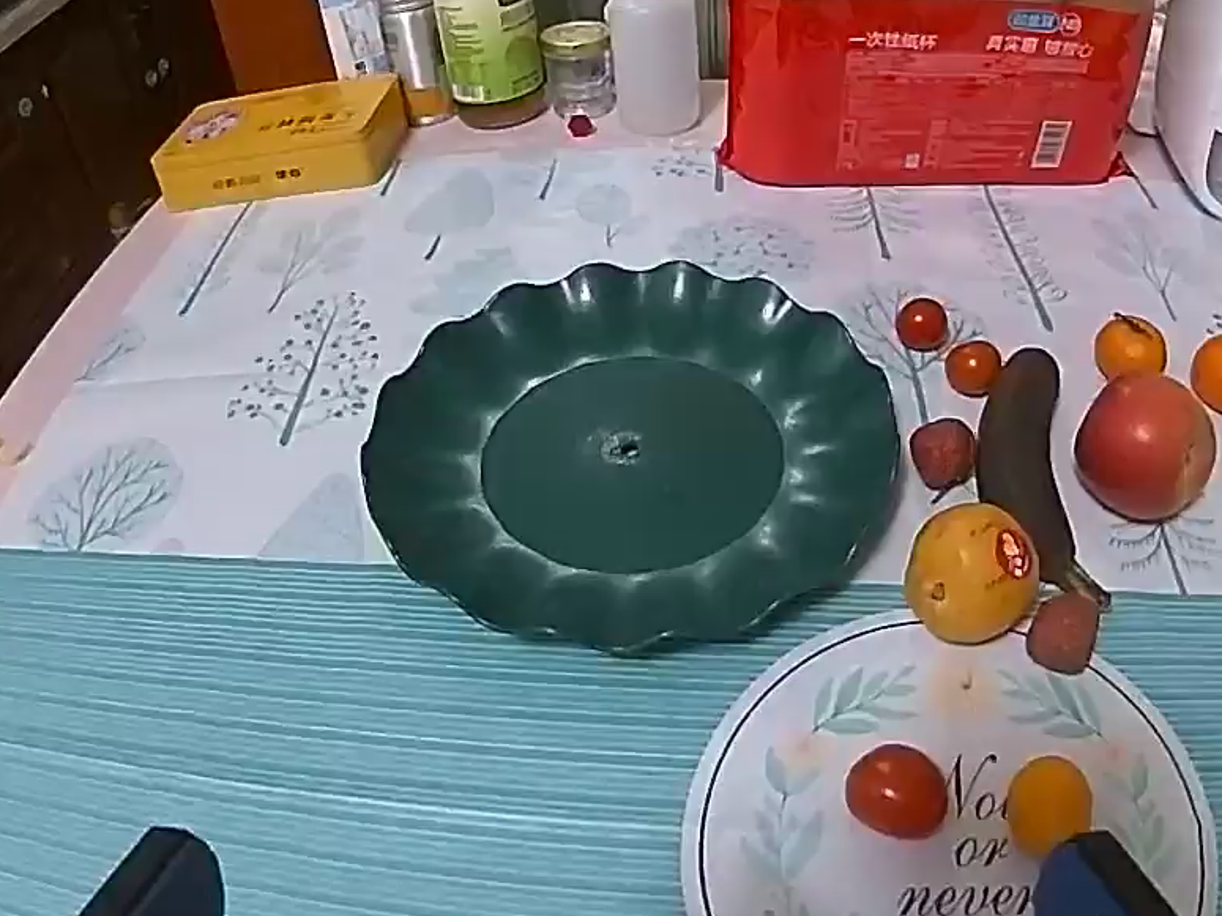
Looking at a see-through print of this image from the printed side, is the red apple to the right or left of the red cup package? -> Right.
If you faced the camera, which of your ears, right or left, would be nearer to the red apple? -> Left.
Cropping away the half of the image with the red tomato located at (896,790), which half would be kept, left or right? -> Left.
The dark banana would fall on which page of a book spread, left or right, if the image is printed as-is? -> Right.
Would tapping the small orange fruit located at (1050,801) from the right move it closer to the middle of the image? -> Yes.
